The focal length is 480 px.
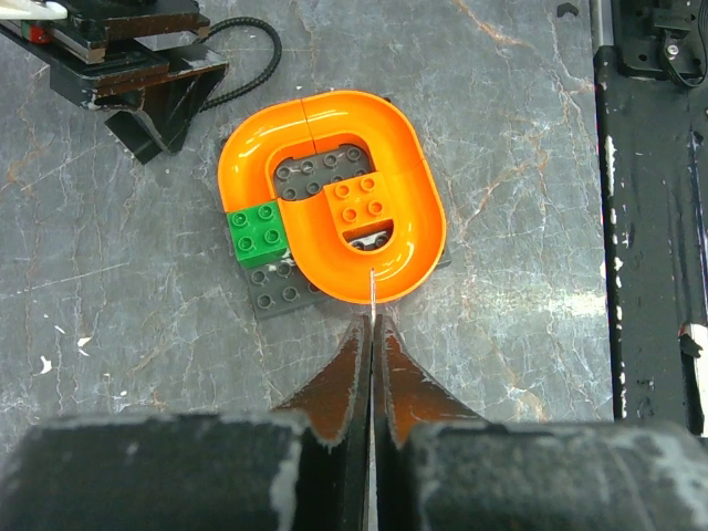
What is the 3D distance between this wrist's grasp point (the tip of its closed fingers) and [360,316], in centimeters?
15.5

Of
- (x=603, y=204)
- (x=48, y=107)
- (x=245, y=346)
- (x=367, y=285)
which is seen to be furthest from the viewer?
(x=48, y=107)

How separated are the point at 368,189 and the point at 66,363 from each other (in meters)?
0.213

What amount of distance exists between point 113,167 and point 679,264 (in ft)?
1.273

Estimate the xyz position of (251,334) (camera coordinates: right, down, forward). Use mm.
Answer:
(-63, 43, 302)

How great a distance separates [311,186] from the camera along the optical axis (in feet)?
1.034

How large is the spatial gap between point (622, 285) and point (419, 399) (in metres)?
0.275

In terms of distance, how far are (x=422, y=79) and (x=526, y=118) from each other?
0.265 ft

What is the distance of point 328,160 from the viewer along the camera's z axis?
32.0cm

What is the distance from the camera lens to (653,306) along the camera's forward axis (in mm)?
299

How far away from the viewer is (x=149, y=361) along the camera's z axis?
0.983 ft

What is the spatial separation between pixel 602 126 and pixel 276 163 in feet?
0.767

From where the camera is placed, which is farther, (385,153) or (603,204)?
(603,204)

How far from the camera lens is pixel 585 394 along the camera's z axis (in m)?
0.287

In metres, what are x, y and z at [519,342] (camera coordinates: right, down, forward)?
(0.105, 0.048, 0.296)

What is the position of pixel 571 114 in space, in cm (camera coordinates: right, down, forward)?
(15.8, -11.0, 33.8)

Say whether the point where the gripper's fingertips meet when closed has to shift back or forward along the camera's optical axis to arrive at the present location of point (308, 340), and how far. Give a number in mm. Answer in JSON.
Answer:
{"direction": "forward", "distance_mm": 151}

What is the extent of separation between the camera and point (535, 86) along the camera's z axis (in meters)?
0.344

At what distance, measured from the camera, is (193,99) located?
307mm

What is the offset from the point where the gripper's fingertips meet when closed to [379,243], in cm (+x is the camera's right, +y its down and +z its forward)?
(1.0, -3.2, 14.6)

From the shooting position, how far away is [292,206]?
11.81 inches

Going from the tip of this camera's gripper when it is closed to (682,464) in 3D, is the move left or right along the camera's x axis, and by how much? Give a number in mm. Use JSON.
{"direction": "right", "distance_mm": 16}

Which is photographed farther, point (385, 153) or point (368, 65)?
point (368, 65)

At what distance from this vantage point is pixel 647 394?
0.937 ft

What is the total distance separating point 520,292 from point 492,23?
210 millimetres

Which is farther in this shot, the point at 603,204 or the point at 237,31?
the point at 237,31

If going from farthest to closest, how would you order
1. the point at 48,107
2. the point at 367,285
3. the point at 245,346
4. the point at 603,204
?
the point at 48,107 → the point at 603,204 → the point at 245,346 → the point at 367,285
